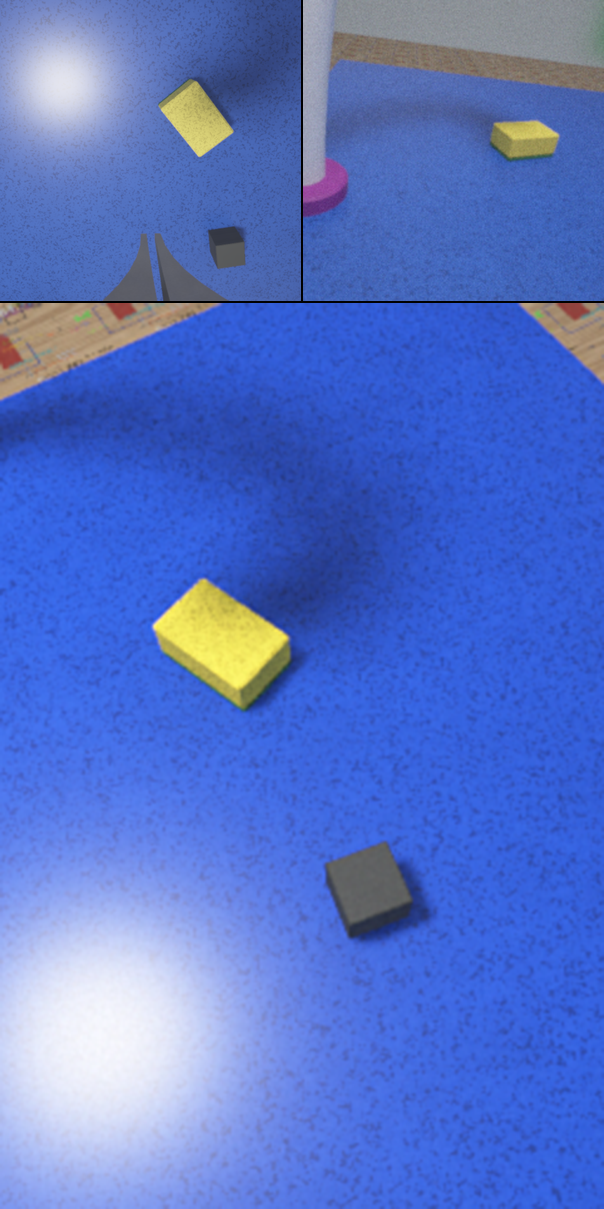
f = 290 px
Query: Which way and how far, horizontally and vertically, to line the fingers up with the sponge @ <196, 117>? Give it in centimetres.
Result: right 7.9 cm and up 0.7 cm
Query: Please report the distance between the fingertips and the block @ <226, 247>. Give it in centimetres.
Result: 34.2 cm
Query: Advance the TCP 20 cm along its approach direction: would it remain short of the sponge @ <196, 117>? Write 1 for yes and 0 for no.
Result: 1
